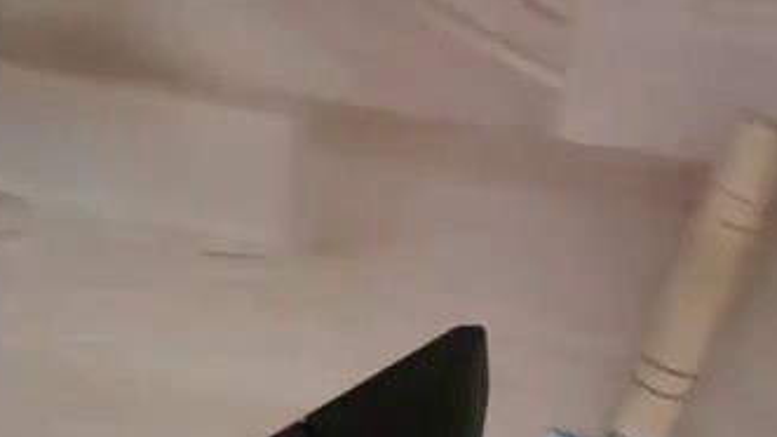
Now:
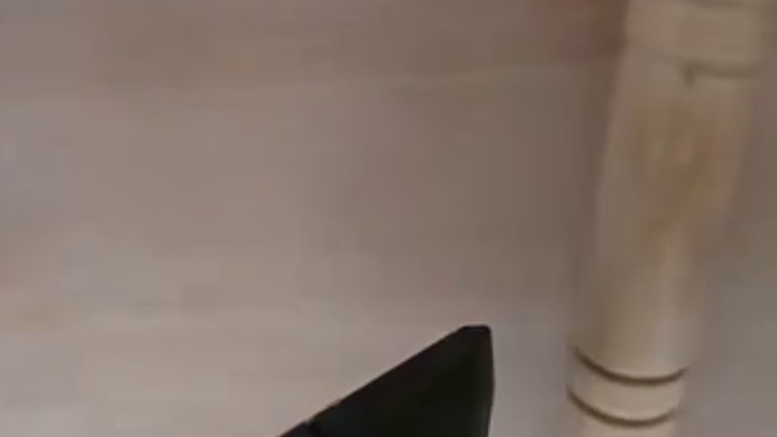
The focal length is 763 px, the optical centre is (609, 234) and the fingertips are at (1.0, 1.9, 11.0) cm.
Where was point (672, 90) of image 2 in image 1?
[714, 231]
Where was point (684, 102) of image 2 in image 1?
[717, 237]
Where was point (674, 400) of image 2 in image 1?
[686, 388]
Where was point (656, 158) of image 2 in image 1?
[706, 262]
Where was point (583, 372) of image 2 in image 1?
[641, 362]
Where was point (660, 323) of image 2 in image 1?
[688, 344]
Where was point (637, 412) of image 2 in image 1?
[665, 388]
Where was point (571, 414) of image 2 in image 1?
[629, 385]
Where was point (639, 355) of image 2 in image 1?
[673, 358]
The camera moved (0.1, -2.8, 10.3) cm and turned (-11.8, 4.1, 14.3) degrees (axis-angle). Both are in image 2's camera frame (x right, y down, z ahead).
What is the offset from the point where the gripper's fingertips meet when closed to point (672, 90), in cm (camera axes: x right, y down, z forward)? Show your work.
Match in image 1: (714, 231)
Lens distortion: small
With the camera's turn undone = (714, 231) rotated by (11.8, -4.1, -14.3) degrees = (637, 54)
Disparity in y = 54 - 90 = -36 px
Pixels from centre = 54 - 234 = -180 px
Depth = (focal length * move down - pixels from centre * move ahead) / disparity = (763 * (-2.8) - (-180) * 10.3) / (-36) = (-2136.4 - (-1854)) / (-36) = -282.4 / (-36) = 7.8 cm
Right of the camera = (x - centre x) * depth / focal length = (672 - 609) * 7.8 / 763 = 0.6 cm
Down from the camera = (y - centre y) * depth / focal length = (90 - 234) * 7.8 / 763 = -1.5 cm
Offset = (right, down, depth) - fingertips = (0.6, -1.5, 7.8) - (1.0, 1.9, 11.0) = (-0.4, -3.4, -3.2) cm
Is that point where the fingertips would close? no
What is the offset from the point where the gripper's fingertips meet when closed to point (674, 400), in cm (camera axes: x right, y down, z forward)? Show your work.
Match in image 1: (686, 388)
Lens distortion: small
With the camera's turn undone = (686, 388) rotated by (11.8, -4.1, -14.3) degrees = (646, 214)
Disparity in y = 214 - 400 = -186 px
Pixels from centre = 214 - 234 = -20 px
Depth = (focal length * move down - pixels from centre * move ahead) / disparity = (763 * (-2.8) - (-20) * 10.3) / (-186) = (-2136.4 - (-206)) / (-186) = -1930.4 / (-186) = 10.4 cm
Right of the camera = (x - centre x) * depth / focal length = (674 - 609) * 10.4 / 763 = 0.9 cm
Down from the camera = (y - centre y) * depth / focal length = (400 - 234) * 10.4 / 763 = 2.3 cm
Offset = (right, down, depth) - fingertips = (0.9, 2.3, 10.4) - (1.0, 1.9, 11.0) = (-0.1, 0.4, -0.6) cm
Is that point where the fingertips would close? yes
